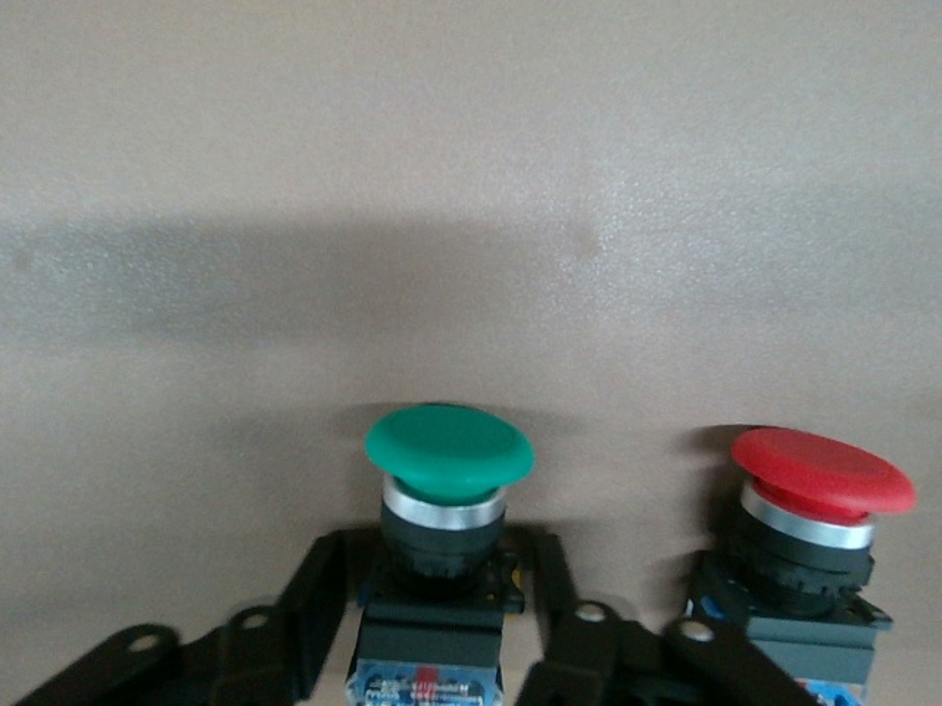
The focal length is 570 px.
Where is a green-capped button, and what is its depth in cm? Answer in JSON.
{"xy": [452, 452], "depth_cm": 12.5}
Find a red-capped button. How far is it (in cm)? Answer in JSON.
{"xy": [822, 478], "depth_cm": 12.5}
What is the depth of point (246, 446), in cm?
14.9
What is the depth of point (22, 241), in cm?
13.9
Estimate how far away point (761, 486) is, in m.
0.14
